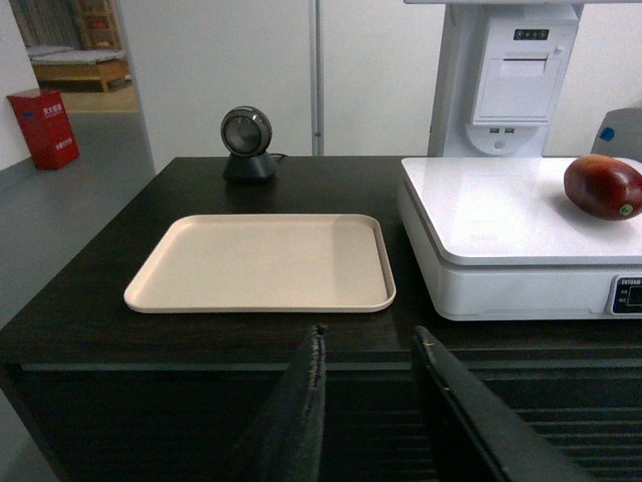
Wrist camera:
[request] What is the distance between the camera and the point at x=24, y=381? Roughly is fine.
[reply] Roughly 16 in from the viewpoint.
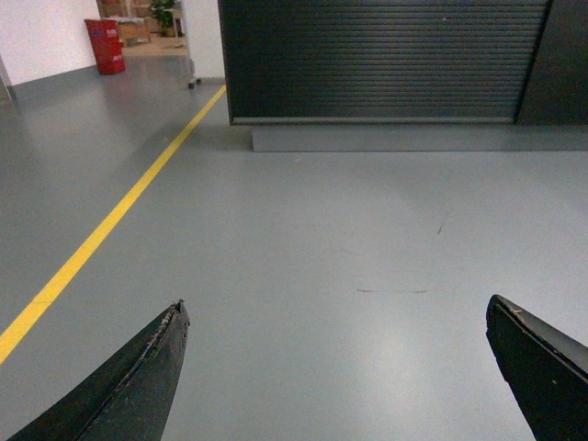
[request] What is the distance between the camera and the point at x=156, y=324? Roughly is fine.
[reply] Roughly 3 in from the viewpoint.
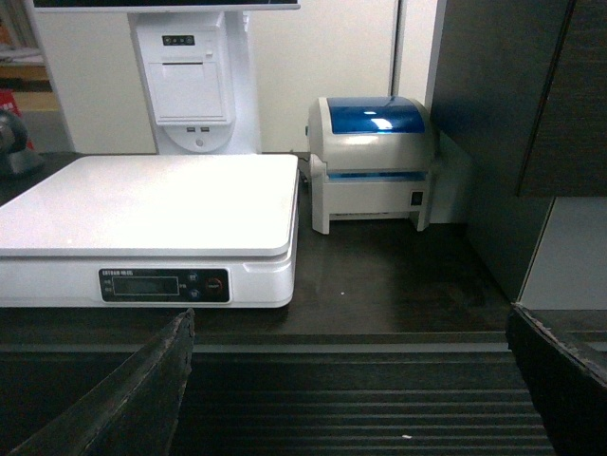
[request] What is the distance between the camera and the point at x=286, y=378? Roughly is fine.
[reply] Roughly 16 in from the viewpoint.
